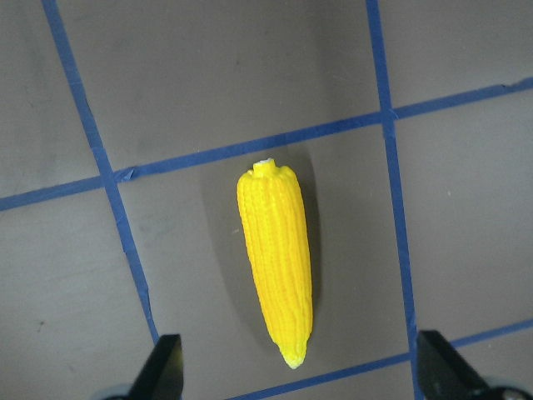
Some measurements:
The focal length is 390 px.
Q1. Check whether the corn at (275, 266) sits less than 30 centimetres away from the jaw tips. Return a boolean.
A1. True

